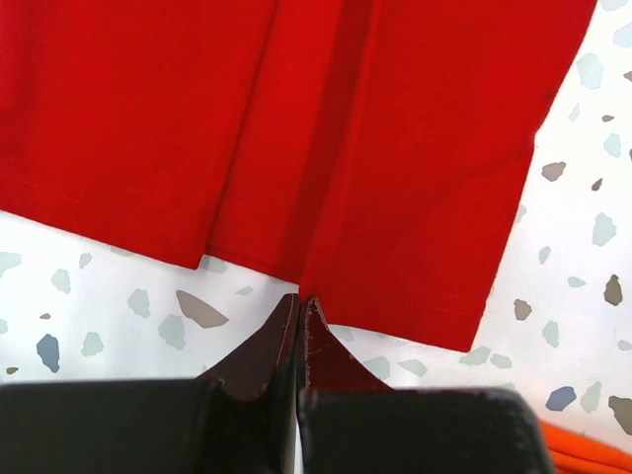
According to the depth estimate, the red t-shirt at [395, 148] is 169 mm from the camera.
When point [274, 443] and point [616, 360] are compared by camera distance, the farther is point [616, 360].
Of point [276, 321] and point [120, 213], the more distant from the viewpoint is point [120, 213].
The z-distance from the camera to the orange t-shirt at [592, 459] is 188 mm.
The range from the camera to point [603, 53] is 166 mm.
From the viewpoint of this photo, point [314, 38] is 162 mm away.
